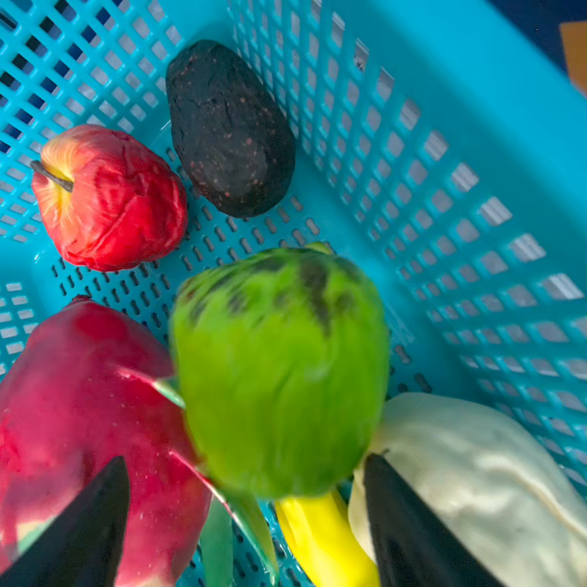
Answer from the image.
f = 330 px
[request] For the cream lumpy fruit seen at (487, 473) and the teal basket seen at (549, 152), which is closer to the gripper's fingertips?
[reply] the cream lumpy fruit
[request] Which of these two is farther away from the gripper's fingertips: the banana or the dark avocado?
[reply] the dark avocado
[request] What displacement of the red apple seen at (113, 204), in camera-frame left/right, up/down and forward/back, would make it coincide with the banana seen at (321, 539)? Give it in millimeters.
[reply] right: 92 mm, then down: 136 mm, then back: 7 mm
[request] Suppose the gripper extends 50 mm forward. Do the fingertips end up beyond the point level with the dragon fruit seen at (77, 407)?
[reply] yes
[request] Which way must the dragon fruit seen at (77, 407) move to reach the teal basket seen at (549, 152), left or right?
[reply] right
[request] If you start at the dragon fruit seen at (77, 407) and move toward the banana in the picture, do you go down or up?
[reply] down
